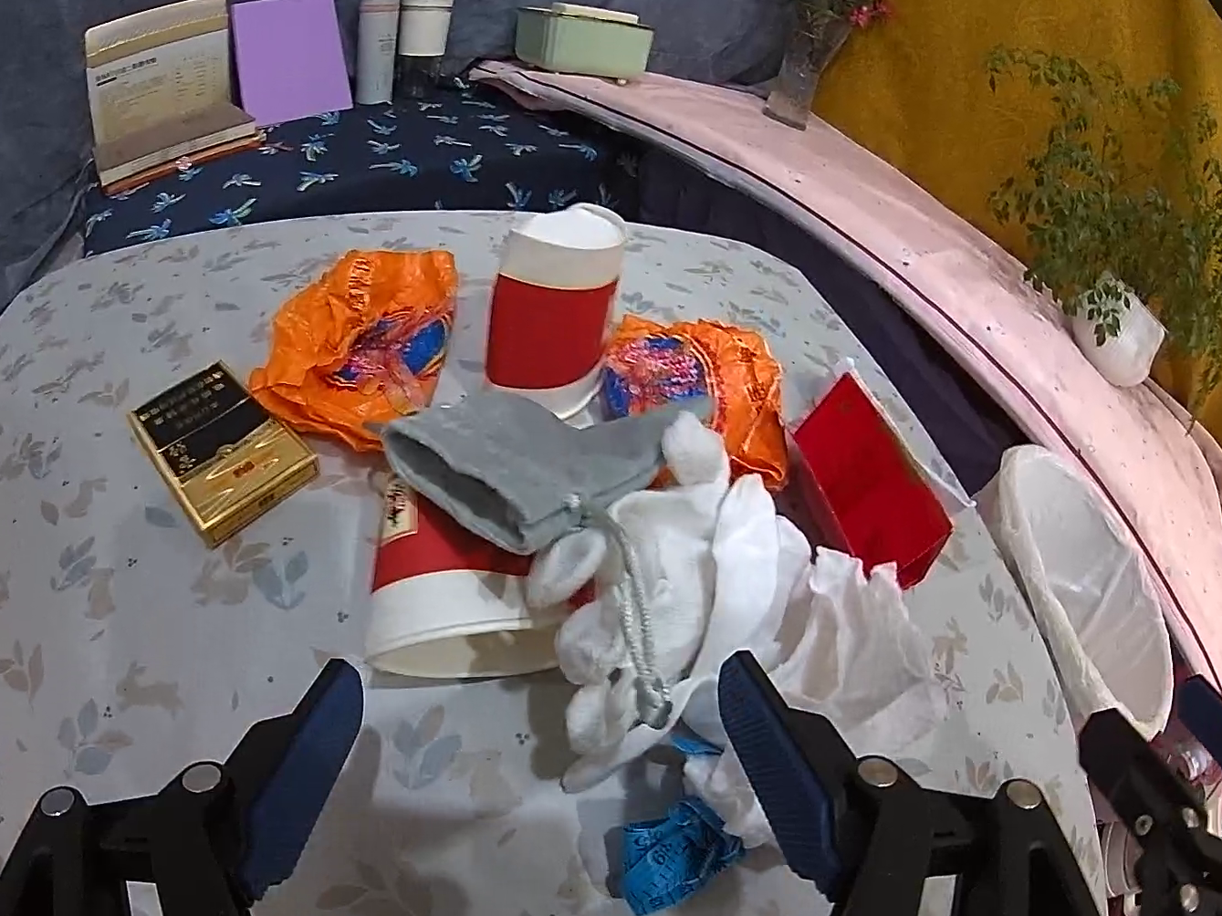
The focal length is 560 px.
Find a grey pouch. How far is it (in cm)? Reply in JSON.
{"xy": [496, 462], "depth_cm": 13.9}
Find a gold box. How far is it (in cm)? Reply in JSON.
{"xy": [227, 462], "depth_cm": 19.9}
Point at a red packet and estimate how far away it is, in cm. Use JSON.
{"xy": [872, 503], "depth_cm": 21.8}
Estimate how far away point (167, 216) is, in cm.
40.6
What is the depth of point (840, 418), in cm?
23.4
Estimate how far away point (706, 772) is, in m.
0.147
